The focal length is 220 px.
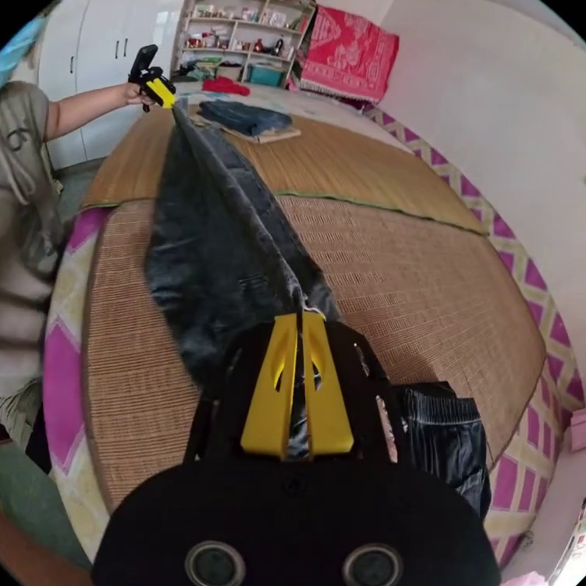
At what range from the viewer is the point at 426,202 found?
140.5 cm

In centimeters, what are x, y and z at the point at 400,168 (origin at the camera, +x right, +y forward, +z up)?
(92.8, 164.6, 111.4)

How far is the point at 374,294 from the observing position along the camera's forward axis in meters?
0.757

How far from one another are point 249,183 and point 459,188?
2.446 metres

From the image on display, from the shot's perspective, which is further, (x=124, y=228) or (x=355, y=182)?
(x=355, y=182)

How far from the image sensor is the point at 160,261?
0.553m

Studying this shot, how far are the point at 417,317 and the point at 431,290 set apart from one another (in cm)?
21.7

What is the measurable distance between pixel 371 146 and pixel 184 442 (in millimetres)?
2395

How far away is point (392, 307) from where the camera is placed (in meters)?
0.750

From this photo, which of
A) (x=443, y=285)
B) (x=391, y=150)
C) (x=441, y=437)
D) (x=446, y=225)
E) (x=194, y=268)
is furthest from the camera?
(x=391, y=150)

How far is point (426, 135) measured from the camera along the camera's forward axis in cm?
212.7

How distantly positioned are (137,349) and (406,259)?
1.064 meters

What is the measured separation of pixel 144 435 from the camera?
0.345 m

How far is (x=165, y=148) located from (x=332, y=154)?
1011 mm

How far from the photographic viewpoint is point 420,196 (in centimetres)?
143.7

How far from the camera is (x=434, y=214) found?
1347mm

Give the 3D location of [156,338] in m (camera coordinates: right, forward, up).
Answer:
(-0.333, 0.469, -0.102)

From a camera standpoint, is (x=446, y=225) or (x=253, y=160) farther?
(x=446, y=225)

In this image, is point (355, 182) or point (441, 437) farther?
point (355, 182)

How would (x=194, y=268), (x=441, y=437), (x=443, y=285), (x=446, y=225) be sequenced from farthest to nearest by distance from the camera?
(x=446, y=225)
(x=443, y=285)
(x=194, y=268)
(x=441, y=437)

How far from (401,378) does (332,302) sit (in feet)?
1.101

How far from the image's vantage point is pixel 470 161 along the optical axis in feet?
5.680

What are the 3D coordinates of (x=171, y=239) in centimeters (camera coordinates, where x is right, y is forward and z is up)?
(-36.0, 59.2, 16.5)
